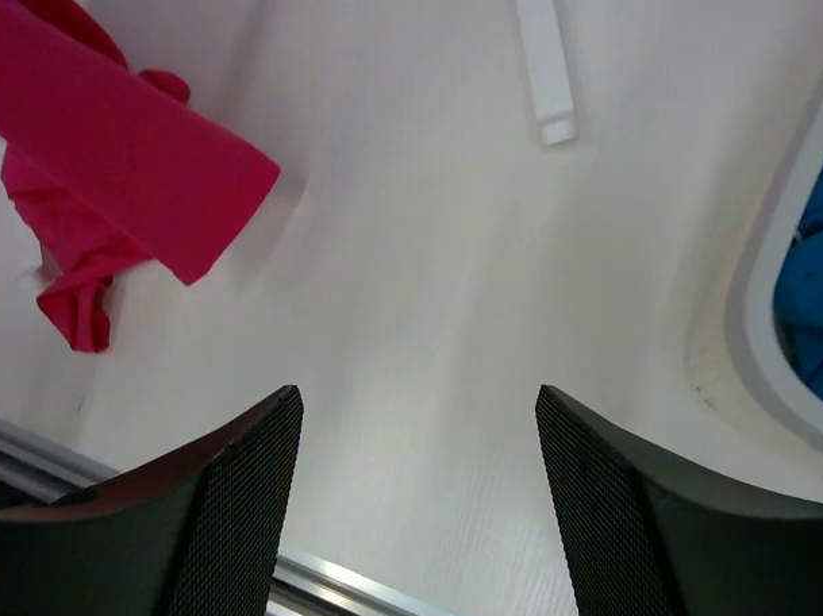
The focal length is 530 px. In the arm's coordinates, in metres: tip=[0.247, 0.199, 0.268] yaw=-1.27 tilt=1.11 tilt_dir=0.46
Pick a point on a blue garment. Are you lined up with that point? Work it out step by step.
Blue garment: pixel (812, 291)
Going straight down, the gripper lands at: (522, 426)
Gap right in the picture ~ 0.167 m
Gap up in the picture ~ 0.067 m
Picture right, in the arm's axes = (cos(yaw), sin(yaw)) = (cos(-1.27), sin(-1.27)) = (0.296, -0.955)
Picture up, in the arm's axes = (-sin(yaw), cos(yaw)) = (0.955, 0.296)
Move = gap right * picture right + gap up * picture up = 0.167 * (0.296, -0.955) + 0.067 * (0.955, 0.296) = (0.113, -0.140) m
Goal = tip + move = (0.247, 0.199) + (0.113, -0.140) = (0.360, 0.059) m
Distance to move = sqrt(0.113**2 + (-0.140)**2) = 0.180 m
Lined up (within 0.02 m)? 0.180 >= 0.02, so no
